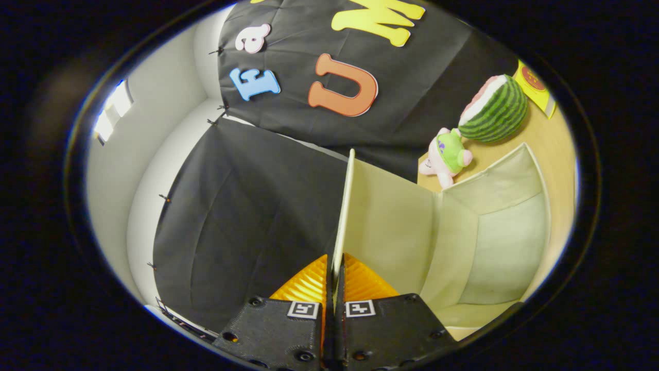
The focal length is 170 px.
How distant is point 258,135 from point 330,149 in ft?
1.681

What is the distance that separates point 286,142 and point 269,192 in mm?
373

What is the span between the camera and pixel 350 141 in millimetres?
858

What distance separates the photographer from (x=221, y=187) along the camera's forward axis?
2.833 ft

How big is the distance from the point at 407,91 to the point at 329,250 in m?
0.982

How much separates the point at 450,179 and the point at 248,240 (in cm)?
101.5

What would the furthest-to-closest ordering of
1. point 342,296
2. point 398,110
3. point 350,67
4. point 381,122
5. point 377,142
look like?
point 377,142, point 381,122, point 398,110, point 350,67, point 342,296

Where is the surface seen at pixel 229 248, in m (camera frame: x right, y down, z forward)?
(-0.617, 0.412, 0.766)

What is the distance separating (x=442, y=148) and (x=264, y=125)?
1.050m

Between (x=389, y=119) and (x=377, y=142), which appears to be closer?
(x=389, y=119)

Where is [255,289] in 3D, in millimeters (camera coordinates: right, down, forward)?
(-473, 706, 721)

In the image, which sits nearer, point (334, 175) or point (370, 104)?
point (370, 104)

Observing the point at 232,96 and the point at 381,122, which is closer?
the point at 381,122

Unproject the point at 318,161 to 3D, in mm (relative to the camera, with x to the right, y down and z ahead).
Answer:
(-95, -179, 986)

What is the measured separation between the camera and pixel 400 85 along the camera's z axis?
482 millimetres

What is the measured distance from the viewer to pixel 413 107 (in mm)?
548

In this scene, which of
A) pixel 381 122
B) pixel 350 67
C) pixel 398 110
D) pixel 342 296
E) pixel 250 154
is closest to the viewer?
pixel 342 296

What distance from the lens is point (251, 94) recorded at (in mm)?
767

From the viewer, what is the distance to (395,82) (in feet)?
1.574

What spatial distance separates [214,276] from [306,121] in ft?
4.014

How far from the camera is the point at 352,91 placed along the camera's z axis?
595 mm

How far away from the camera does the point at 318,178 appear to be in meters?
0.966

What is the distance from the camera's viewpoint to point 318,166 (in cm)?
98.0
